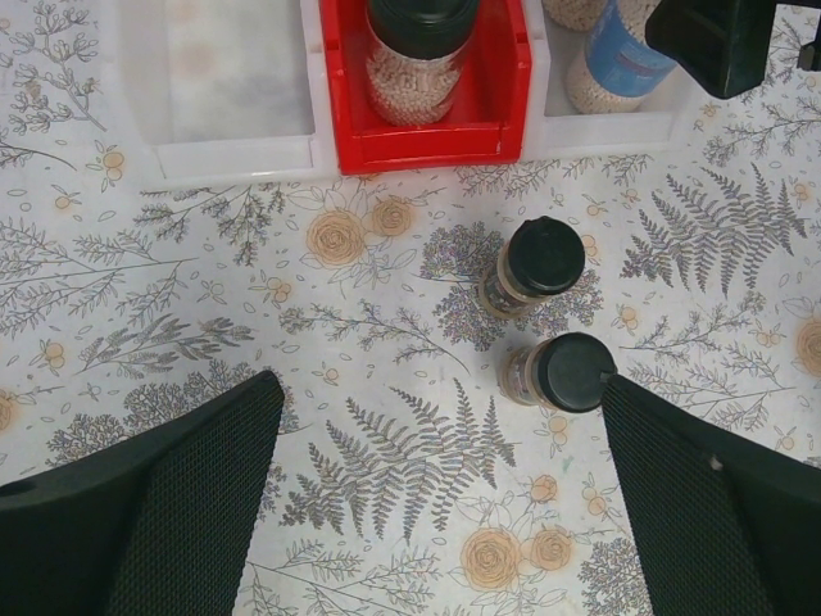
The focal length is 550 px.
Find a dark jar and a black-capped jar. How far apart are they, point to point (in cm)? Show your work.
Dark jar: at (420, 28), depth ~ 28.8 cm
Black-capped jar: at (538, 270), depth ~ 28.2 cm
Gap in the image plane ~ 14.1 cm
Depth gap = 28.8 - 28.2 = 0.6 cm
Straight-line distance = sqrt(gap in the image plane**2 + depth gap**2) = sqrt(14.1**2 + 0.6**2) = 14.1 cm
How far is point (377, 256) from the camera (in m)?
0.381
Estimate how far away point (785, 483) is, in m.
0.078
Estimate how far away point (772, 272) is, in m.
0.416
